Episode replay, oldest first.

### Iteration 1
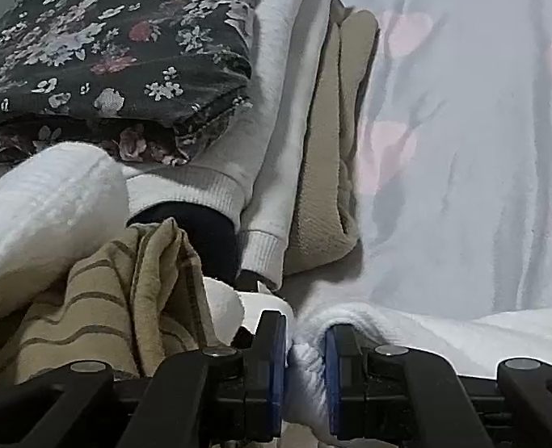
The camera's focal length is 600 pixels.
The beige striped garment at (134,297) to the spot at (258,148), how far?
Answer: 17.7 cm.
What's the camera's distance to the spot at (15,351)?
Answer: 13.3 cm.

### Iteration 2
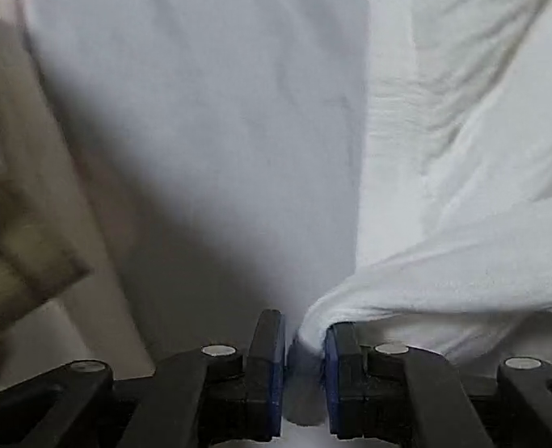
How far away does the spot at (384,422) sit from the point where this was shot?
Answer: 10.3 cm.
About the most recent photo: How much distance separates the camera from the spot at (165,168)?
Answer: 25.1 cm.

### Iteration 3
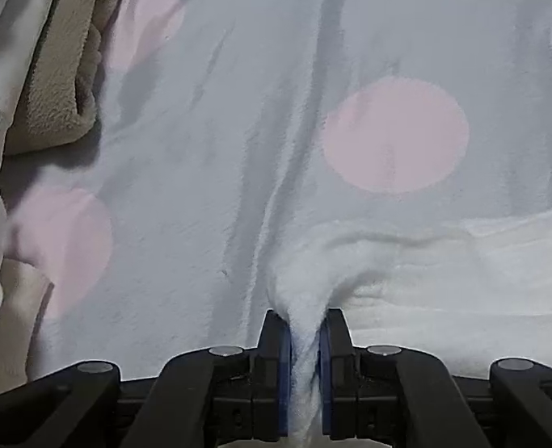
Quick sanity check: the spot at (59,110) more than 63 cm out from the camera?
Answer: No.
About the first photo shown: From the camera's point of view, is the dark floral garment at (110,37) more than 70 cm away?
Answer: No.
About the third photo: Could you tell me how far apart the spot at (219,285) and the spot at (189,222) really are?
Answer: 3.4 cm.
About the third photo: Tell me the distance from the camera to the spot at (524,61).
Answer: 30.7 cm.
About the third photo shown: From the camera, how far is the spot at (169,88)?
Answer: 30.6 cm.
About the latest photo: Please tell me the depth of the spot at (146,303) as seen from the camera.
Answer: 25.0 cm.
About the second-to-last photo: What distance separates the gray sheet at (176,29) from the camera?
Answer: 25.4 cm.
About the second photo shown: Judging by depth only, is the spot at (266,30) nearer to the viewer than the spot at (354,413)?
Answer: No.
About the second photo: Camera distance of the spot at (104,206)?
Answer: 26.0 cm.
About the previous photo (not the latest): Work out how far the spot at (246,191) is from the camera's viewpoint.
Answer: 23.7 cm.
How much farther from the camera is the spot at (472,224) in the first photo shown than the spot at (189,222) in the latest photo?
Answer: 6.1 cm.
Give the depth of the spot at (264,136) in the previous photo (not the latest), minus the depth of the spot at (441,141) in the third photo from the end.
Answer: -14.4 cm.
